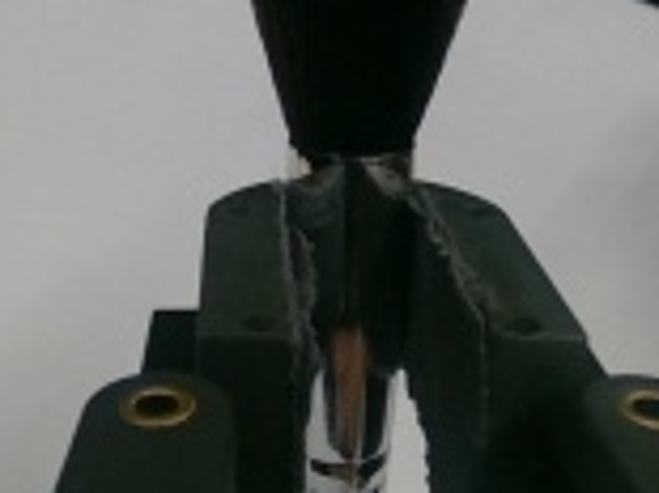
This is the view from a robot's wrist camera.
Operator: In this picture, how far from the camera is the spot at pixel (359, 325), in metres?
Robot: Depth: 0.095 m.
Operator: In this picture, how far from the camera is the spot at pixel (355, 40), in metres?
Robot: Depth: 0.085 m.
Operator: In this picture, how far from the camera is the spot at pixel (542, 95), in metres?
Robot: Depth: 0.424 m.
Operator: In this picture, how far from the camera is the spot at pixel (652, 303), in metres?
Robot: Depth: 0.342 m.
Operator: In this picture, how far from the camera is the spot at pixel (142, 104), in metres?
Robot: Depth: 0.365 m.
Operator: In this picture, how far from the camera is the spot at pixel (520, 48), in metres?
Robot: Depth: 0.450 m.
